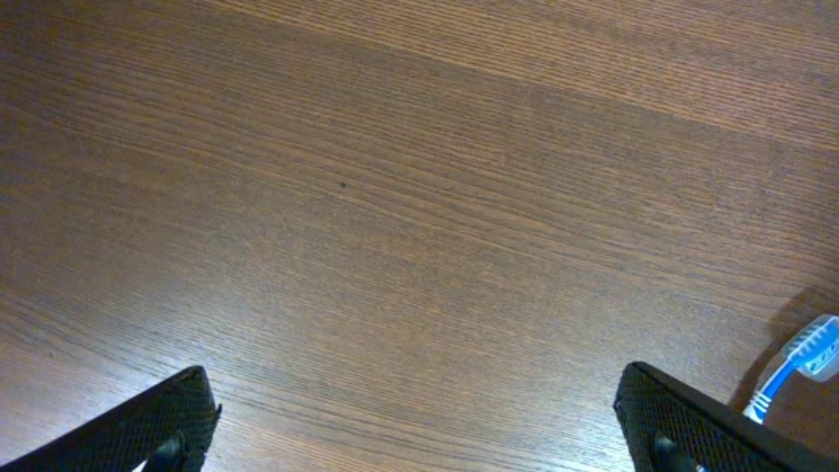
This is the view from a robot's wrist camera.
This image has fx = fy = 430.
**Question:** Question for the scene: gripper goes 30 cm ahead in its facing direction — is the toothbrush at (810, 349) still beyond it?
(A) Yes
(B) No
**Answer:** (B)

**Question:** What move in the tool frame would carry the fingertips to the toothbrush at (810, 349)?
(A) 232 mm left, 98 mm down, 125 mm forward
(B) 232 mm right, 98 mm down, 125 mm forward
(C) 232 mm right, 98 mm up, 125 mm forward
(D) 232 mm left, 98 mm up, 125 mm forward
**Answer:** (B)

